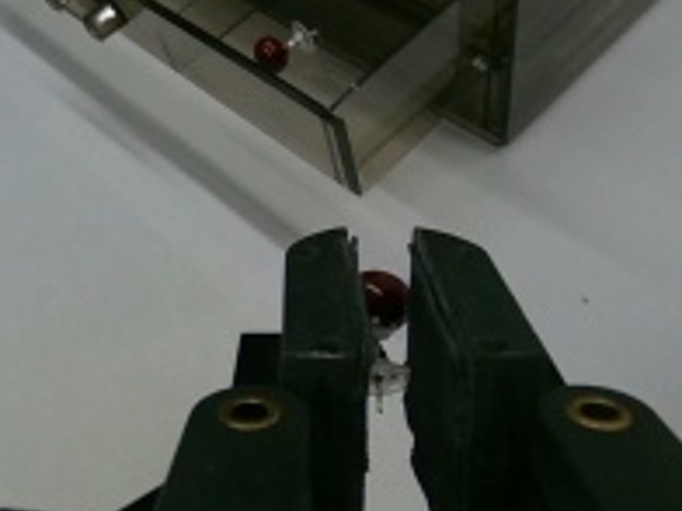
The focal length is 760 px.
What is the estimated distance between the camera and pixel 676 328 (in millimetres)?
205

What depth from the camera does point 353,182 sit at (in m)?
0.195

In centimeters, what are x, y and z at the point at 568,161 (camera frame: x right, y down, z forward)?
(7.2, -3.0, 24.1)

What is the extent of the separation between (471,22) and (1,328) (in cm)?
16.6

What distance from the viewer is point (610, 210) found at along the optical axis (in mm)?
229

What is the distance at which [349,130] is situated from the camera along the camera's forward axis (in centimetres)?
18.2

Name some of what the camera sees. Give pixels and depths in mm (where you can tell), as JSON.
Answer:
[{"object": "small red-headed pin", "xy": [381, 297]}, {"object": "metal knob", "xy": [85, 5], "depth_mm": 233}]

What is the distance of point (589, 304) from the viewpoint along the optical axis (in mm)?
212

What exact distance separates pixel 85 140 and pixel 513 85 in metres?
0.153

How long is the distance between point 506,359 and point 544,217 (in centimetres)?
16.4

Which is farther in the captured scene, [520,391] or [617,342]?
[617,342]

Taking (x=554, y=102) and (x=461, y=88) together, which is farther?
(x=554, y=102)

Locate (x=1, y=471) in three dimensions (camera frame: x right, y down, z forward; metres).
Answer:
(-0.093, 0.059, 0.204)

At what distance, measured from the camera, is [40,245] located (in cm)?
24.8

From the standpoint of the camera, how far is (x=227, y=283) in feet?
0.755

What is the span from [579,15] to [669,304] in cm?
8.9

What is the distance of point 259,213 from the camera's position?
244mm
